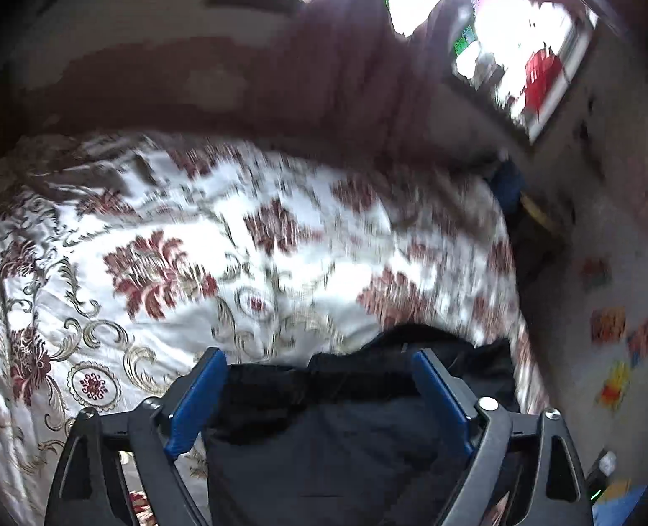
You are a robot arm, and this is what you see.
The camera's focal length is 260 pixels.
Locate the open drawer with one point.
Not in the image.
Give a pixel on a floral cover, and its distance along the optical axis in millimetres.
column 165, row 257, 347 mm
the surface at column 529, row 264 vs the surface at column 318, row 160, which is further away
The surface at column 529, row 264.
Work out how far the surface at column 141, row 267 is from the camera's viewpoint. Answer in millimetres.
Approx. 316 mm.
